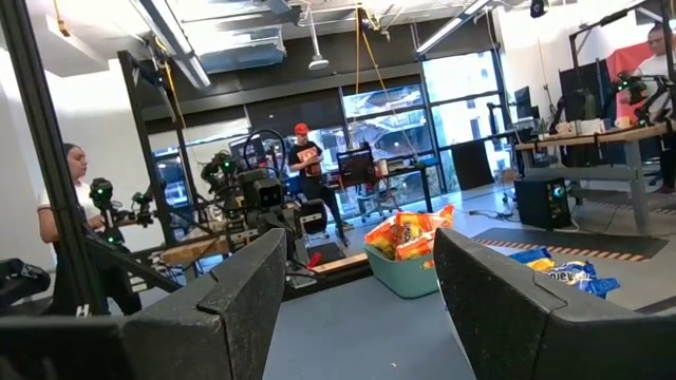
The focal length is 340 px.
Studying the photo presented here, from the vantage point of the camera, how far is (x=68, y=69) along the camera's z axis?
3.387 m

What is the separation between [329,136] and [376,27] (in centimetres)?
145.5

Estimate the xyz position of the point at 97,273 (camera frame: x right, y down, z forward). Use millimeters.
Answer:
(-469, 167, 676)

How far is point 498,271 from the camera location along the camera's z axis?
0.075 meters

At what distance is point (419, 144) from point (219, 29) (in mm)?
2866

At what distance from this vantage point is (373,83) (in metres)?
4.653

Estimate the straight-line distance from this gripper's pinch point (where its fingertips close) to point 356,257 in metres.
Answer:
0.755

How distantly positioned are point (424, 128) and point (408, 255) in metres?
4.414

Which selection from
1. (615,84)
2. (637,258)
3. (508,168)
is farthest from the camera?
(508,168)

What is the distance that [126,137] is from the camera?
11.524 ft

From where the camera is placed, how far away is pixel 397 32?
466.2 cm

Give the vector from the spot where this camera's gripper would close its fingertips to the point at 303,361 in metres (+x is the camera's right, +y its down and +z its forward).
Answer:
(-0.055, 0.224, 0.375)

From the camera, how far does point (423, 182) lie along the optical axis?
493.5 centimetres

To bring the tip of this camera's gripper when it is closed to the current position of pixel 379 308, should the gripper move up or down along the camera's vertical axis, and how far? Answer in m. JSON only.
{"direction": "down", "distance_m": 0.188}

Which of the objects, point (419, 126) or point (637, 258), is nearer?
point (637, 258)

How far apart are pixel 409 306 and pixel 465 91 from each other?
475.8cm

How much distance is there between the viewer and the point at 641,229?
2.833 metres

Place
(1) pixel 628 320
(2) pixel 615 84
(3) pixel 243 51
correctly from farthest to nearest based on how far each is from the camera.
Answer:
(3) pixel 243 51, (2) pixel 615 84, (1) pixel 628 320

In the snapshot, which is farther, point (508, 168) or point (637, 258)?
point (508, 168)

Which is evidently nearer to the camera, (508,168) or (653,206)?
(653,206)

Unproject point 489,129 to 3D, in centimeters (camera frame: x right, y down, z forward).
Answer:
(215.2, -83.9, 480.3)

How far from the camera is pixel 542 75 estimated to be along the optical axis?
3929 millimetres

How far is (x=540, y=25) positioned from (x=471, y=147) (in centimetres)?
167.4

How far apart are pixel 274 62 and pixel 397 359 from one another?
4.411m

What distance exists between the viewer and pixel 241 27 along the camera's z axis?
12.153 ft

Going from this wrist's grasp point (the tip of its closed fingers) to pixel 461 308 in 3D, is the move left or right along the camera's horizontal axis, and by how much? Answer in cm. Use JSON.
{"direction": "right", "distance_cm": 2.2}

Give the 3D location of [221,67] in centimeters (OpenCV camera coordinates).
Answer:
(-140.1, -150.5, 423.5)
